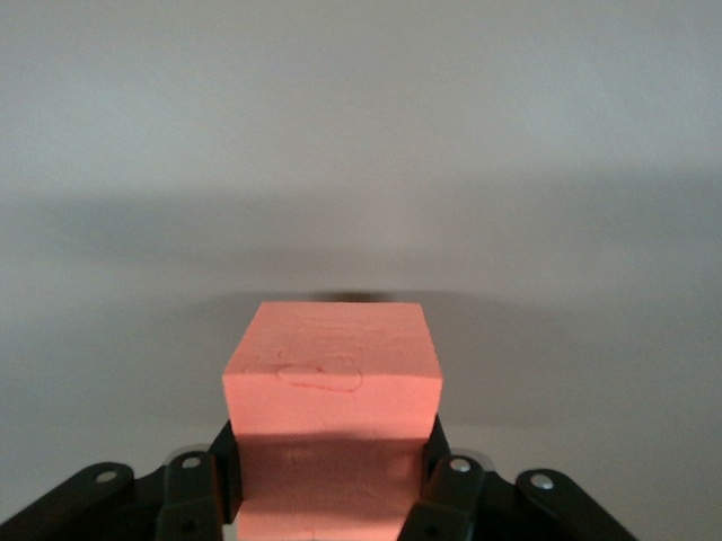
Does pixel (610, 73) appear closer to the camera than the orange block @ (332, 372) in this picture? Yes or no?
no
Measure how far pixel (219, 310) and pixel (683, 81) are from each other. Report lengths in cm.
22.4 cm
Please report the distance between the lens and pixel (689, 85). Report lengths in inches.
6.9 in
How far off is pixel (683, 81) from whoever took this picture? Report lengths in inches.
6.9 in
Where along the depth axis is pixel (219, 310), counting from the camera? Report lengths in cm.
21.3 cm
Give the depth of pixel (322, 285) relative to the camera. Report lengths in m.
0.206 m
